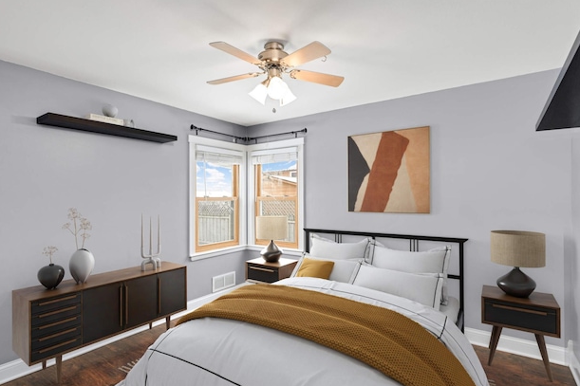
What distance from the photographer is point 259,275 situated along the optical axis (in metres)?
4.16

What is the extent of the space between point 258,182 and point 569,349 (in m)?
4.11

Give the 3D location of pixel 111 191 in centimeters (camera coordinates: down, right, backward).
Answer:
(-2, -192, -349)

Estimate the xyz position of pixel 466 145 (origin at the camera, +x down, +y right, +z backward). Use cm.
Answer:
(-50, 185, -336)

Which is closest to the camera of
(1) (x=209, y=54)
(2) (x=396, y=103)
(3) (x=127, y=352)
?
(1) (x=209, y=54)

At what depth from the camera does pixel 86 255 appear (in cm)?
296

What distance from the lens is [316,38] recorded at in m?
2.40

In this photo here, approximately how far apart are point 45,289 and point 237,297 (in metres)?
1.68

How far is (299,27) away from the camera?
223 centimetres

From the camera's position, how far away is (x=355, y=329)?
74.9 inches

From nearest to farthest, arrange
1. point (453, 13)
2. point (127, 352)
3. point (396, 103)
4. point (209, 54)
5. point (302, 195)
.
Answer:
1. point (453, 13)
2. point (209, 54)
3. point (127, 352)
4. point (396, 103)
5. point (302, 195)

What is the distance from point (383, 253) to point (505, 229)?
47.2 inches

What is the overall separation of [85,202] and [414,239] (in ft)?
11.5

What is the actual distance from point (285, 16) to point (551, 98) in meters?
1.68

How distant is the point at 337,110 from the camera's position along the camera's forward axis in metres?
4.28

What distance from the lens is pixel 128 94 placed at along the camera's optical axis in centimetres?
365

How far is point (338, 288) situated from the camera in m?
2.84

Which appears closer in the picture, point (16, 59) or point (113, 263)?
point (16, 59)

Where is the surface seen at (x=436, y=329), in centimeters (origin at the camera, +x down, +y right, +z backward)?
(93, 99, -216)

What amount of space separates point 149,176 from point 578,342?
14.6ft

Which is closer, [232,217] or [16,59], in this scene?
[16,59]

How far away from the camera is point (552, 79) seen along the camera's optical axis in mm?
2941
